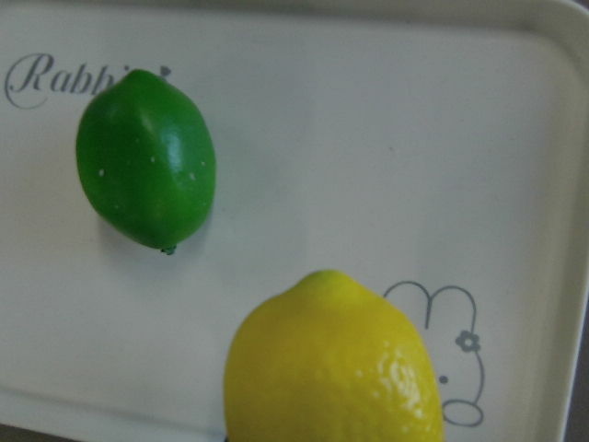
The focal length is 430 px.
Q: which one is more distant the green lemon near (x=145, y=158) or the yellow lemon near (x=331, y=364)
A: The green lemon.
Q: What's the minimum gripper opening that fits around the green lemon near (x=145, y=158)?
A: 0.064 m.
